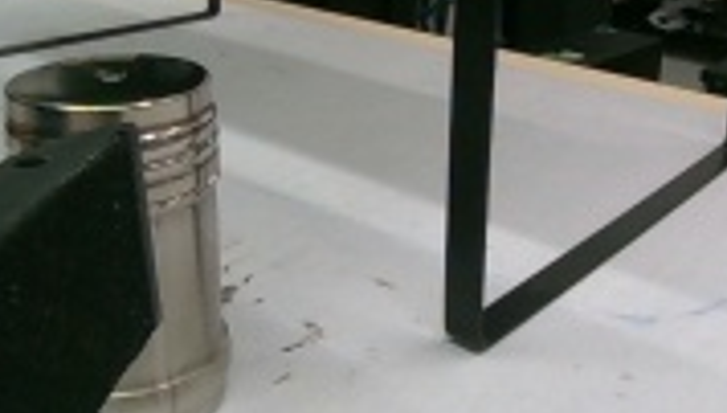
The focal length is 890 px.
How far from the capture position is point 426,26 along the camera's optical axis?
2500 mm

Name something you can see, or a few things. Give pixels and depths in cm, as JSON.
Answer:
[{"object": "cylinder", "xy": [189, 284], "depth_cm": 20.0}]

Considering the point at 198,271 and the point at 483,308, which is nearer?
the point at 198,271

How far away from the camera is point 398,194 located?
0.332 meters

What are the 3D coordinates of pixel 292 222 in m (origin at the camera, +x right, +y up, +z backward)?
(-0.023, -0.005, -0.312)

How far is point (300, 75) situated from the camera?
0.472 metres

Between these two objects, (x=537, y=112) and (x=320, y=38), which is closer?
(x=537, y=112)

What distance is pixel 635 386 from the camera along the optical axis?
0.222 m

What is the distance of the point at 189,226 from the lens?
19.5 cm

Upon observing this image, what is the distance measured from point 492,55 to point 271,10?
43.3 centimetres

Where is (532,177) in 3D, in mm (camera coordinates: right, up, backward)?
(68, 11, -347)

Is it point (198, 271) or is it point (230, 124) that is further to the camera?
point (230, 124)

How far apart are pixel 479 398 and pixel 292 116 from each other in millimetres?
220

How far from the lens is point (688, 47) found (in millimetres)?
3037

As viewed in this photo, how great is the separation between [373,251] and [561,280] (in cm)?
6.1

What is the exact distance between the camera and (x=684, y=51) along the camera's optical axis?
120.09 inches

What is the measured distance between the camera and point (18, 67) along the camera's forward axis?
1.593ft

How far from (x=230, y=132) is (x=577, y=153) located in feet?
0.490
